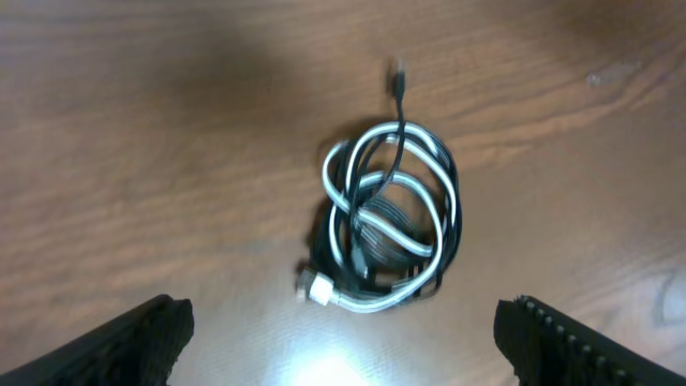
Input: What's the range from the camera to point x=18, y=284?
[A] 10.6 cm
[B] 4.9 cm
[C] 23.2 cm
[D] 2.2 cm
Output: C
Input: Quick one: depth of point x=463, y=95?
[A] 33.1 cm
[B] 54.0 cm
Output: A
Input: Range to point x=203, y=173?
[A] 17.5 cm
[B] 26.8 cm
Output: B
